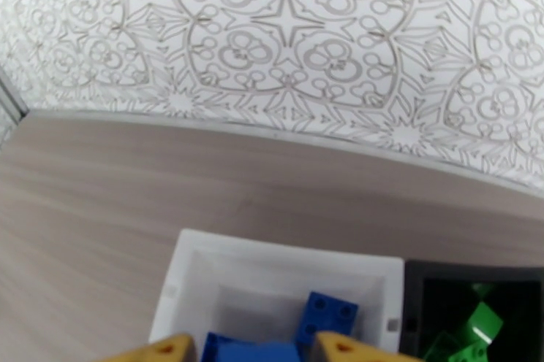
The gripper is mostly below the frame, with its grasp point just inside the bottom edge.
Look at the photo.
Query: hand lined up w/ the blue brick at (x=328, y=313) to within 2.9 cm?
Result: no
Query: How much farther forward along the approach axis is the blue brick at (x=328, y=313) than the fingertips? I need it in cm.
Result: Something like 5.9 cm.
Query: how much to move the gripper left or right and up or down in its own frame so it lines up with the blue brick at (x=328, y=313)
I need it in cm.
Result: It's 4.0 cm to the right and 5.3 cm down in the gripper's frame.
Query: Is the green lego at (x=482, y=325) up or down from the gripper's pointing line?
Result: To aim directly at the green lego at (x=482, y=325), the end effector must shift, in its own frame, down.
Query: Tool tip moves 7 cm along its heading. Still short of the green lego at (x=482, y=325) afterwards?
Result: no
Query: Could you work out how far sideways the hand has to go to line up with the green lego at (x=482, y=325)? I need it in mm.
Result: Estimate: 158 mm to the right.
